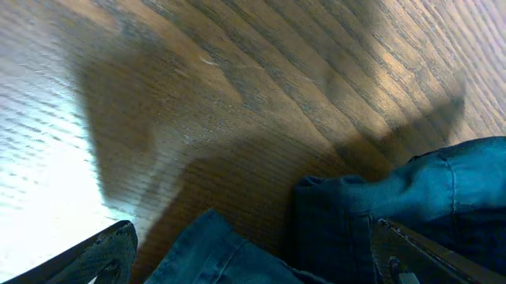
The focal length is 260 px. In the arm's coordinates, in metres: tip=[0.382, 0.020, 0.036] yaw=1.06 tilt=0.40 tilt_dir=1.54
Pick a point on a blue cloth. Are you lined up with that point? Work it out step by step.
Blue cloth: at (441, 194)
Going straight down, the gripper lands at: (221, 181)
Gap right in the picture ≈ 0.109 m
Gap up in the picture ≈ -0.004 m
Picture right, in the arm's axes = (cos(yaw), sin(yaw)) = (cos(1.06), sin(1.06)) = (0.489, 0.872)
Picture up, in the arm's axes = (-sin(yaw), cos(yaw)) = (-0.872, 0.489)
Move = gap right × picture right + gap up × picture up = 0.109 × (0.489, 0.872) + (-0.004) × (-0.872, 0.489) = (0.057, 0.093) m
Target = tip + move = (0.382, 0.020) + (0.057, 0.093) = (0.439, 0.113) m
Distance to move = √(0.057² + 0.093²) = 0.109 m
Lined up (within 0.02 m)? 0.109 ≥ 0.02, so no
